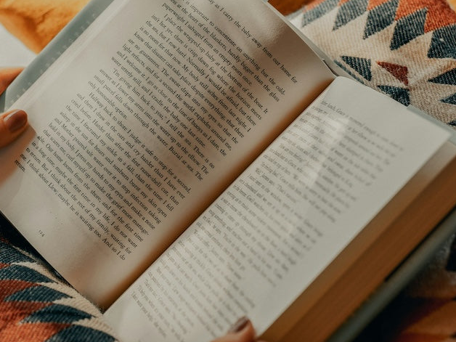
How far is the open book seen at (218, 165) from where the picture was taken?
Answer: Around 42.9 centimeters.
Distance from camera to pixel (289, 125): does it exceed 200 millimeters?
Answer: yep
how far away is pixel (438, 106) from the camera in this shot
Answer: Roughly 45.9 centimeters from the viewpoint.
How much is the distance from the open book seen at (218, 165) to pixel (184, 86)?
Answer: roughly 5.2 centimeters
